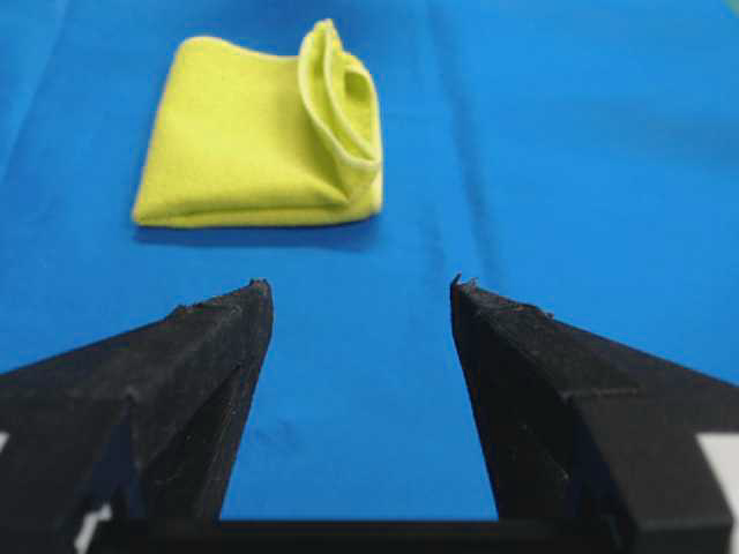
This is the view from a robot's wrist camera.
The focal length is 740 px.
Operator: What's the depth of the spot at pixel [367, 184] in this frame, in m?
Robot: Around 0.401 metres.
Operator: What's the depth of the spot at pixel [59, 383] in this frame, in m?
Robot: Around 0.085 metres.
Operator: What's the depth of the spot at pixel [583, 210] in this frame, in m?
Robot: Around 0.422 metres.
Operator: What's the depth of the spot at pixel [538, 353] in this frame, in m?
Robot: Around 0.100 metres.
